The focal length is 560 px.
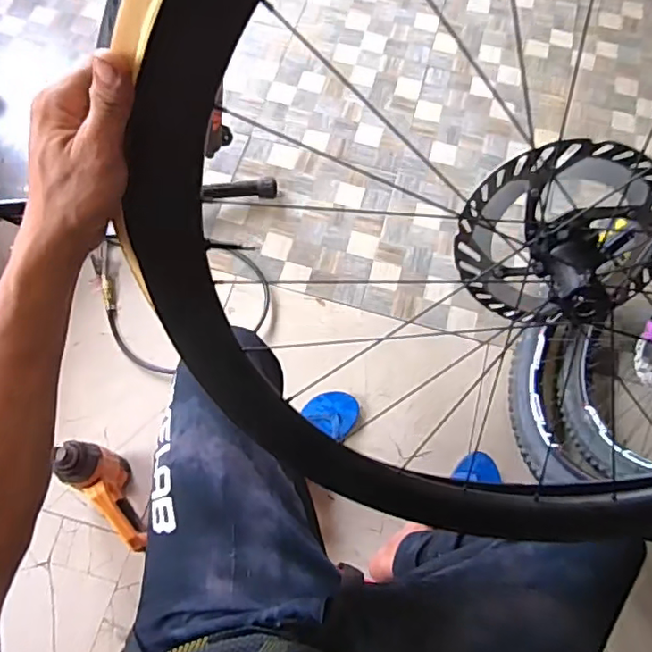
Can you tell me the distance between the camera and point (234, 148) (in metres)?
1.421

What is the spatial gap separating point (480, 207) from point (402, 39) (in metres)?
1.428

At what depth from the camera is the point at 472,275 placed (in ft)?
1.482

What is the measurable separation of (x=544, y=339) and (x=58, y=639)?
3.583 feet

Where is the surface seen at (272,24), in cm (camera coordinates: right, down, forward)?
(-14.8, -83.9, 156.9)

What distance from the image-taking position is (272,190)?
1.377m

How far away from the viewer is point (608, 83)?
5.323 feet

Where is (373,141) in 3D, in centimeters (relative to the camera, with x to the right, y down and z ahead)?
(12.5, -48.1, 147.2)

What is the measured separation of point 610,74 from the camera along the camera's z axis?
63.98 inches

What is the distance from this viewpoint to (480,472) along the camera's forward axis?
44.47 inches

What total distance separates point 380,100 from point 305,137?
0.249 meters

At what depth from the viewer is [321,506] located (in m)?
1.112

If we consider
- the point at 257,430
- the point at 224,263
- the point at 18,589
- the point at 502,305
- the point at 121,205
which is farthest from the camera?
the point at 224,263

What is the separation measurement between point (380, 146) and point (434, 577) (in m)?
1.129

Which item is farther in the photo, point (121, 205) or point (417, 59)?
point (417, 59)

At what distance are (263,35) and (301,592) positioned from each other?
1.467 metres

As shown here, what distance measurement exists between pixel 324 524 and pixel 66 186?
0.915 metres

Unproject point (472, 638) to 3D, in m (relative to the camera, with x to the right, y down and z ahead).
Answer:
(0.149, 0.316, 0.570)

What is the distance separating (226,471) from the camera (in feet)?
1.982

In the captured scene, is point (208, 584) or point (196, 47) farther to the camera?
point (208, 584)

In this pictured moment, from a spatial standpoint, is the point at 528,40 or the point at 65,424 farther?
the point at 528,40

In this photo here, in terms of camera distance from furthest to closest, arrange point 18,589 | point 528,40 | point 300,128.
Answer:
point 528,40, point 300,128, point 18,589

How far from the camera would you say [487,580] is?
23.97 inches
